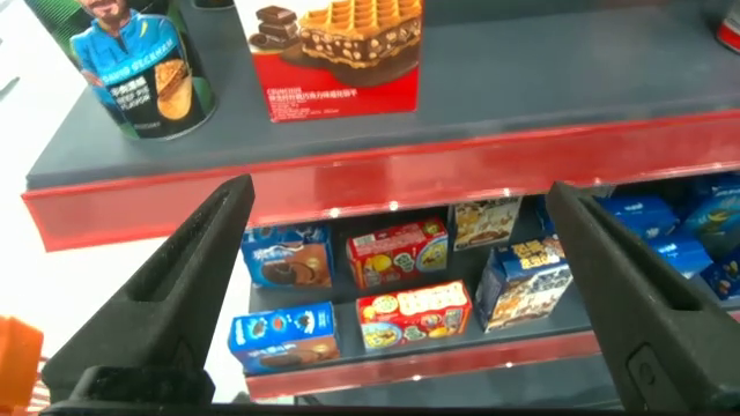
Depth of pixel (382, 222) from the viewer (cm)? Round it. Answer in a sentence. The estimated depth of pixel (382, 222) from the camera is 59 cm.
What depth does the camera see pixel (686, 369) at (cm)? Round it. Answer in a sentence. The range from the camera to pixel (686, 369) is 7 cm.
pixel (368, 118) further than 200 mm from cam Yes.
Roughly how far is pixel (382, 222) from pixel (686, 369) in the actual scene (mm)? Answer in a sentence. The straight-line distance between pixel (382, 222) and pixel (686, 369) is 520 mm.
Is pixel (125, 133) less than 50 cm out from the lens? Yes.
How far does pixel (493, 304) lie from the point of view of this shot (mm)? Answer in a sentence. In this image, the depth of pixel (493, 304) is roughly 483 mm.
